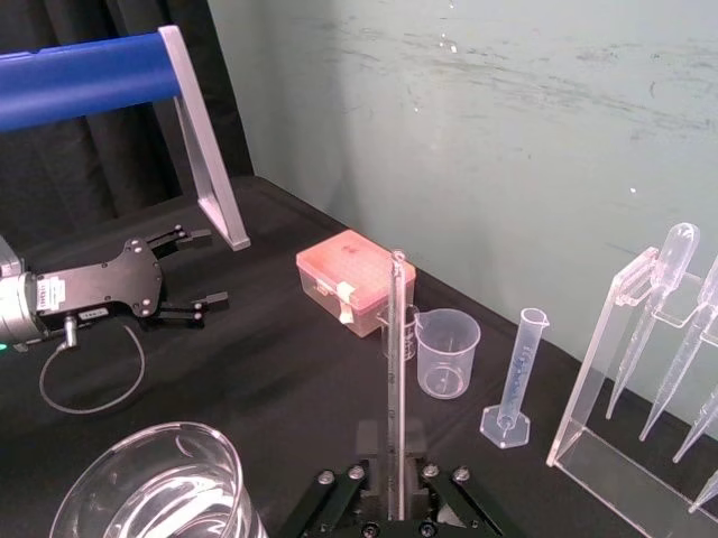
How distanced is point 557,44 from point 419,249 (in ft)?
1.670

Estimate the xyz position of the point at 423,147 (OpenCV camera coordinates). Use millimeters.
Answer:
(115, -248, 848)

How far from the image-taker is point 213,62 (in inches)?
33.27

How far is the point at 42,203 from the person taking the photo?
1.035 m

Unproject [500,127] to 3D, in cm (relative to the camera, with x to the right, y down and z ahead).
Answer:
(21.6, -23.5, 69.2)

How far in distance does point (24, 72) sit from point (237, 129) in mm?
520

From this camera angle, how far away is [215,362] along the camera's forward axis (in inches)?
18.25

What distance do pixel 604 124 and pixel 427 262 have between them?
1.597ft

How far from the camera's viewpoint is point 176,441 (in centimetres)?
26.9

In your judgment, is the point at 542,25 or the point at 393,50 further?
the point at 393,50

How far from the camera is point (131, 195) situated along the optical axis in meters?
1.034

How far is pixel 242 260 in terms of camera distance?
0.611 metres

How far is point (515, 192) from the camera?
72.5cm

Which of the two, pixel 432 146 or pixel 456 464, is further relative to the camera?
pixel 432 146

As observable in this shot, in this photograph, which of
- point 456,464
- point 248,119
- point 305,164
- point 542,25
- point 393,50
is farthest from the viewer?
point 248,119

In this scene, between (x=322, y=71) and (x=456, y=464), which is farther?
(x=322, y=71)

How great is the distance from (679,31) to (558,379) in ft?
1.296

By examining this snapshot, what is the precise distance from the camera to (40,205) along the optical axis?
1.037 m

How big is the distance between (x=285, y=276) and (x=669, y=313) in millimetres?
431

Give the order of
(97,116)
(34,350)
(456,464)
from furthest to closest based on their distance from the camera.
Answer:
1. (97,116)
2. (34,350)
3. (456,464)

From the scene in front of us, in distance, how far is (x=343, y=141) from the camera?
1048 mm

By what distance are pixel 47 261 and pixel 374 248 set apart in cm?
48.6

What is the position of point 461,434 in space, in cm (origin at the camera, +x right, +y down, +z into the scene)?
(8.4, 13.6, 37.9)
